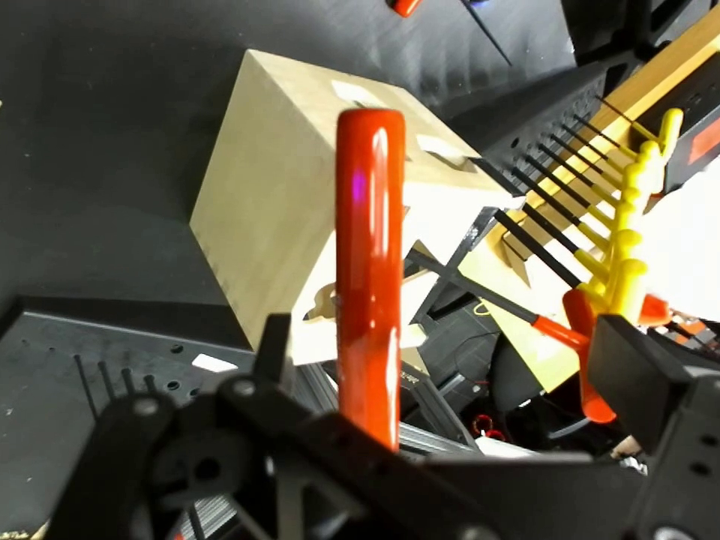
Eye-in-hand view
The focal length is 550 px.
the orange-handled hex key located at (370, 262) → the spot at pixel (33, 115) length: 25 centimetres
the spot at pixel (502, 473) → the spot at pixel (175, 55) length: 31 centimetres
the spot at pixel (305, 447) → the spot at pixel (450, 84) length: 41 centimetres
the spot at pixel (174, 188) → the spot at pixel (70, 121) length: 8 centimetres
